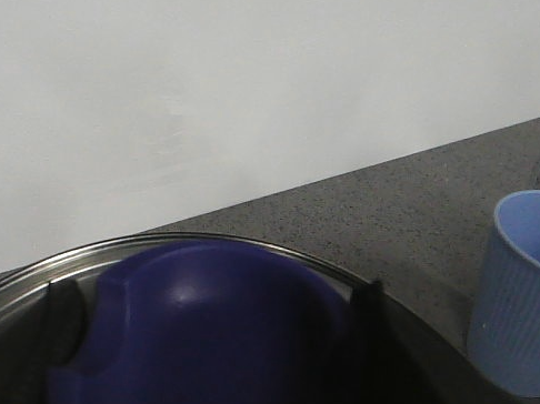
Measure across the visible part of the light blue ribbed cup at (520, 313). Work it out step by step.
Actual size ~ 12.1 cm
Edge pixels: (520, 192), (520, 395)
Size in the image = 395 - 192 = 203 px
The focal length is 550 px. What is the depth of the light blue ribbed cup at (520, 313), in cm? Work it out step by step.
Depth = focal length * actual size / size in the image = 550 * 12.1 / 203 = 32.8 cm
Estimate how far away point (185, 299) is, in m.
0.113
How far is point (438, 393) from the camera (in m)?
0.075
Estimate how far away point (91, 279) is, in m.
0.169
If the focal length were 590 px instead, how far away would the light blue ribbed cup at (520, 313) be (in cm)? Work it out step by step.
Depth = focal length * actual size / size in the image = 590 * 12.1 / 203 = 35.2 cm
